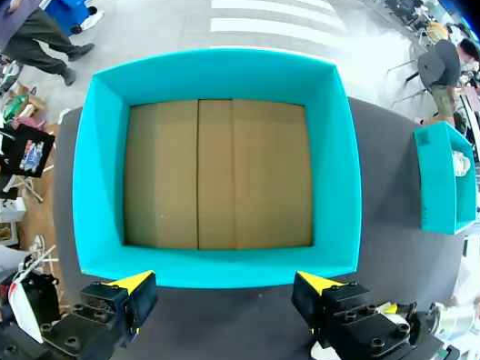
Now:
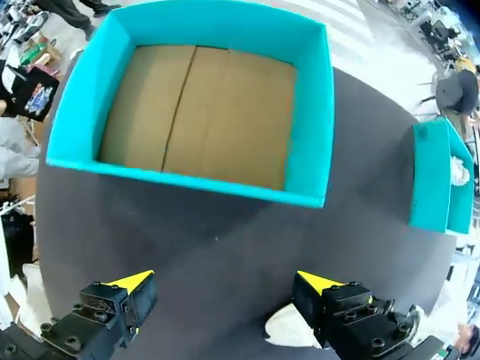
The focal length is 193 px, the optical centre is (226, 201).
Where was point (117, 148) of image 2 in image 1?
[144, 227]
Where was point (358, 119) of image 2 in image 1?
[368, 147]
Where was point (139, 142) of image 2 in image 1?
[165, 219]
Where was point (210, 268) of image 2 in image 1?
[256, 319]
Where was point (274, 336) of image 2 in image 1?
[319, 359]
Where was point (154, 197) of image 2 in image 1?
hidden
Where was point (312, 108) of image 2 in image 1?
[336, 165]
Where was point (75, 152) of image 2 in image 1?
[104, 245]
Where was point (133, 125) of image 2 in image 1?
[153, 201]
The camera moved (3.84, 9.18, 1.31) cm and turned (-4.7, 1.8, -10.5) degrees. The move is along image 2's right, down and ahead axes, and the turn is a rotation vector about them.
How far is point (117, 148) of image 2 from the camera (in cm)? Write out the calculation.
In image 1: (144, 227)
Lens distortion: too large to triangulate
Depth by eye ≈ 31.2 cm
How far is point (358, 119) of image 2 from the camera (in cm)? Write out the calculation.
In image 1: (368, 147)
Lens distortion: too large to triangulate
Depth by eye ≈ 32.6 cm
